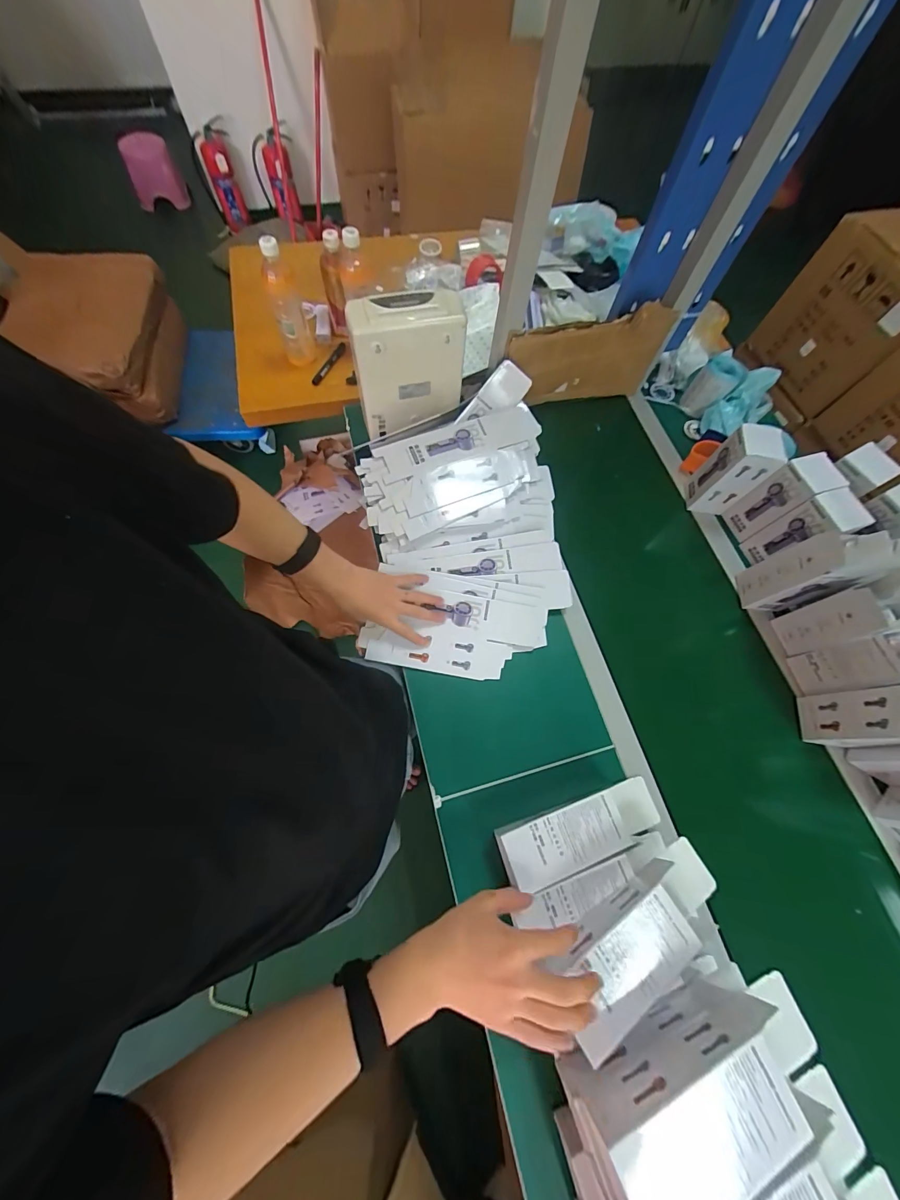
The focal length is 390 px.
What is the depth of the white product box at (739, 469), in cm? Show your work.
Opposite edges: (686, 508), (782, 431)
Physical span ≈ 23.4 cm
Span in the image = √((782 − 686)² + (508 − 431)²) = 123 px
Distance = focal length × physical span ÷ span in the image = 390 × 23.4 ÷ 123 = 74.2 cm
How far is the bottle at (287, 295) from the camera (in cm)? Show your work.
Opposite edges: (265, 235), (306, 365)
Physical span ≈ 27.4 cm
Span in the image = √((306 − 265)² + (365 − 235)²) = 136 px
Distance = focal length × physical span ÷ span in the image = 390 × 27.4 ÷ 136 = 78.6 cm
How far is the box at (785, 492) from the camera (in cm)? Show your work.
Opposite edges: (724, 522), (834, 465)
Physical span ≈ 22.9 cm
Span in the image = √((834 − 724)² + (522 − 465)²) = 124 px
Distance = focal length × physical span ÷ span in the image = 390 × 22.9 ÷ 124 = 72.0 cm
